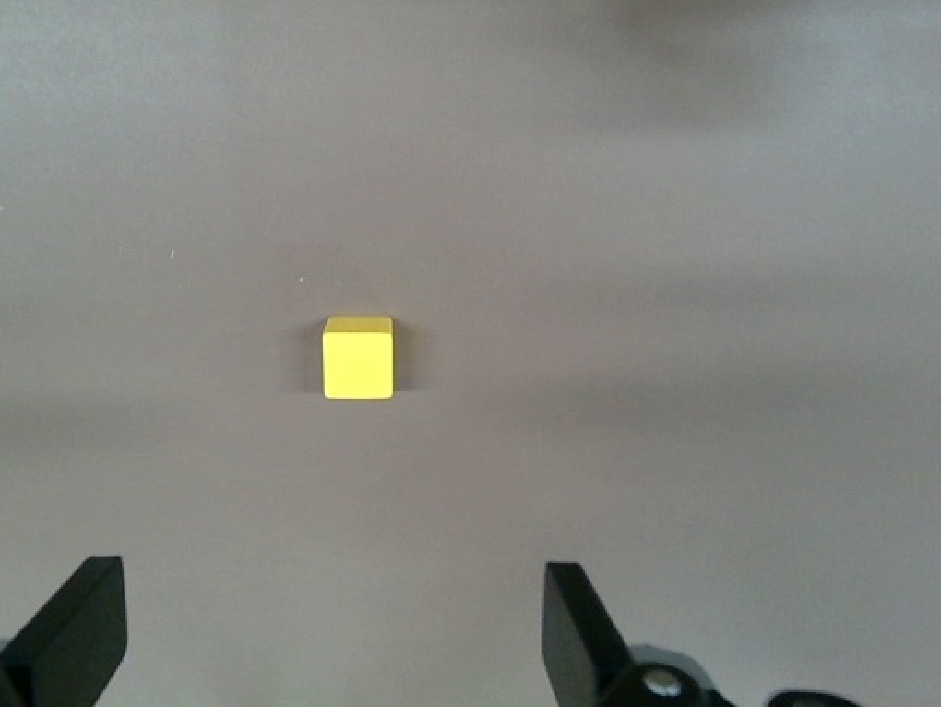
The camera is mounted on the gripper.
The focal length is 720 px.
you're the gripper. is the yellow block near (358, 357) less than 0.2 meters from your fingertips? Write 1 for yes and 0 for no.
0
